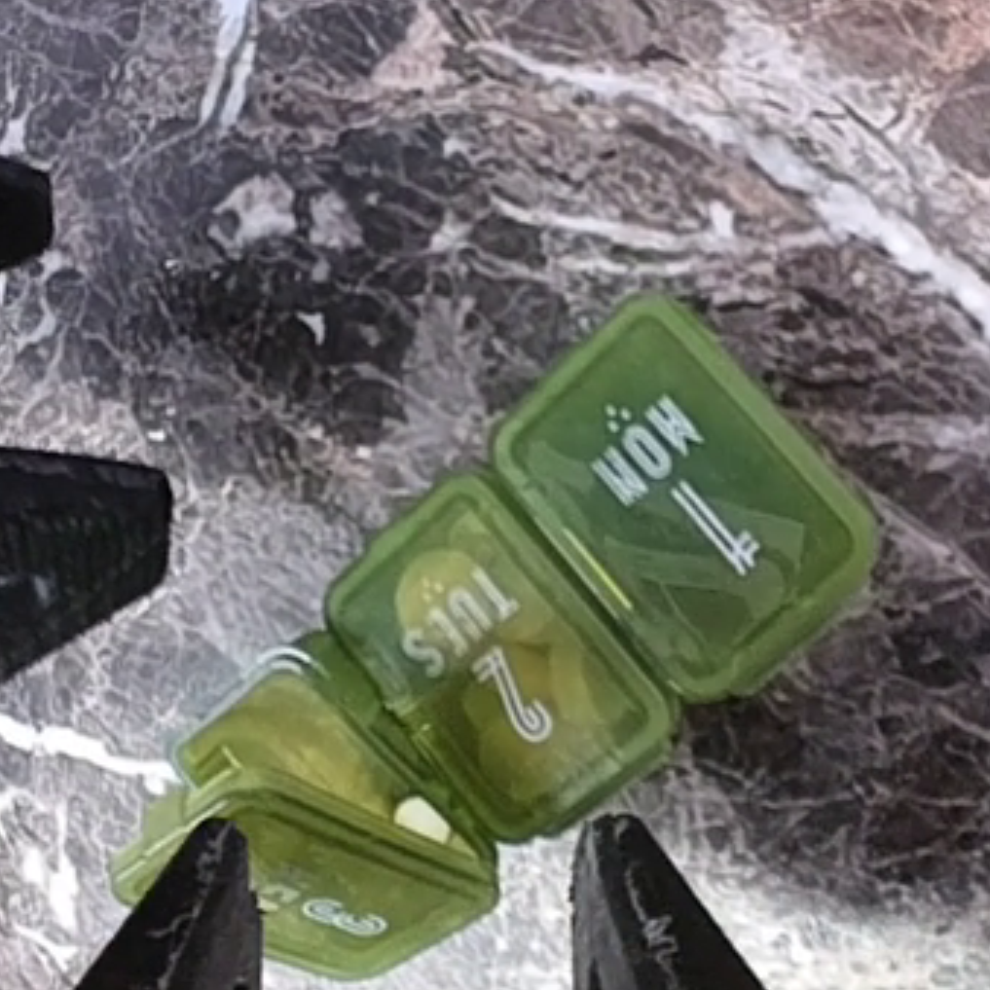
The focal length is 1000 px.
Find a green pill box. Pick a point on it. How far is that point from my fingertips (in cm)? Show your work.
Where the fingertips would meet: at (417, 863), depth ≈ 9.4 cm
Green pill box: at (705, 521), depth ≈ 10.1 cm
Ahead = object depth − fingertip depth = 10.1 − 9.4 = 0.7 cm
Right of the fingertips ≈ 3.0 cm
Down from the fingertips ≈ -3.5 cm
Distance = √(ahead² + right² + down²) = √(0.7² + 3.0² + (-3.5)²) = 4.7 cm
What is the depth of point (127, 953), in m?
0.067
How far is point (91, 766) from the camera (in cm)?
16.6
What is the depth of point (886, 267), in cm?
11.7
